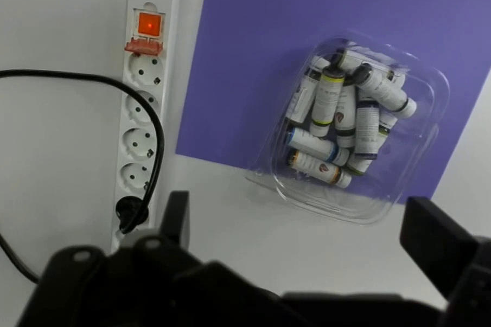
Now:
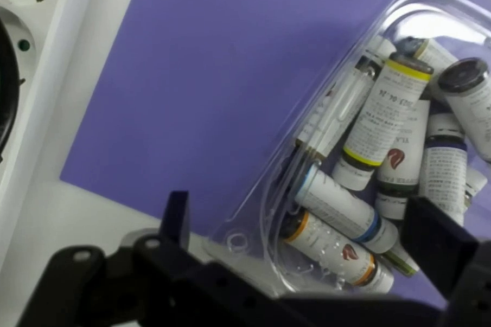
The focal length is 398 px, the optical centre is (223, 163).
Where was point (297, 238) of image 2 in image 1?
[294, 164]
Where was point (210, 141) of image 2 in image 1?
[243, 123]
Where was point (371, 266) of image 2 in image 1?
[337, 173]
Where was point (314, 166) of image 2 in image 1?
[297, 128]
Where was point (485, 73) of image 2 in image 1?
[370, 71]
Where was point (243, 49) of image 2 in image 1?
[251, 74]
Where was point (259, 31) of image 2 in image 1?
[258, 63]
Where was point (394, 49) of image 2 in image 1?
[327, 63]
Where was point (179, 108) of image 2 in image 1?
[225, 110]
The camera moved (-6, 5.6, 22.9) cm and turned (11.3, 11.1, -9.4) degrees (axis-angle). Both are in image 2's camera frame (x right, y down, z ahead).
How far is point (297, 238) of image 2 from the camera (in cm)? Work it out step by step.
In image 1: (294, 164)
Lens distortion: small
Without the rotation = (294, 164) rotated by (-11.3, -11.1, 9.4) degrees = (209, 248)
Parallax in x = 209 - 297 = -88 px
Pixels from centre = 209 - 223 = -14 px
Depth = (focal length × move right - pixels from centre × move ahead) / parallax = (398 × (-6) - (-14) × 22.9) / (-88) = (-2388 - (-320.6)) / (-88) = -2067.4 / (-88) = 23.5 cm
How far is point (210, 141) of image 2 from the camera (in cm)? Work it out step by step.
In image 1: (243, 123)
Lens distortion: small
Without the rotation = (243, 123) rotated by (-11.3, -11.1, 9.4) degrees = (165, 199)
Parallax in y = 199 - 141 = 58 px
Pixels from centre = 199 - 163 = 36 px
Depth = (focal length × move down - pixels from centre × move ahead) / parallax = (398 × 5.6 - 36 × 22.9) / 58 = (2228.8 - 824.4) / 58 = 1404.4 / 58 = 24.2 cm
